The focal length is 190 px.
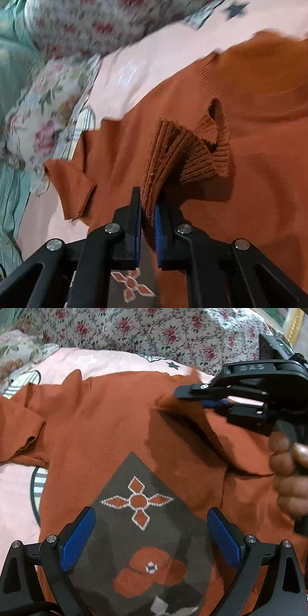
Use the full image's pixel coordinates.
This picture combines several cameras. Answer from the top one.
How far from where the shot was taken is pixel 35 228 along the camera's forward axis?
401 millimetres

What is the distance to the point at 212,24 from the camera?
219 mm

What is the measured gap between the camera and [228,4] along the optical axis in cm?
20.2

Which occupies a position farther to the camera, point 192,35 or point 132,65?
point 132,65

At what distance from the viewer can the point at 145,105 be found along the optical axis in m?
0.270

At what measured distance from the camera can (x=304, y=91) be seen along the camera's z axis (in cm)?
12.3

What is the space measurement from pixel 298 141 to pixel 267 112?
0.144 ft

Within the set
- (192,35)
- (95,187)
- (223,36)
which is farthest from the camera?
(95,187)

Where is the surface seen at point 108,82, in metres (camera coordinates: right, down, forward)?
(-0.101, -0.159, 0.391)

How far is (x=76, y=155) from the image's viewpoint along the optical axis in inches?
14.28

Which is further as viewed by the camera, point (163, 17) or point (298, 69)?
point (163, 17)

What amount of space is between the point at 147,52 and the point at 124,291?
386 millimetres

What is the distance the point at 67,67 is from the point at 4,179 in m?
0.446

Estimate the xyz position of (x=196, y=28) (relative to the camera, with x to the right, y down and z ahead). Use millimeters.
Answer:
(68, -193, 241)

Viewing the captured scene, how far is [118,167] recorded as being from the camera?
10.32 inches

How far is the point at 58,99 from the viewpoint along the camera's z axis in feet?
1.529

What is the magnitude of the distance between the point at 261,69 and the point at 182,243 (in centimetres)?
17.5
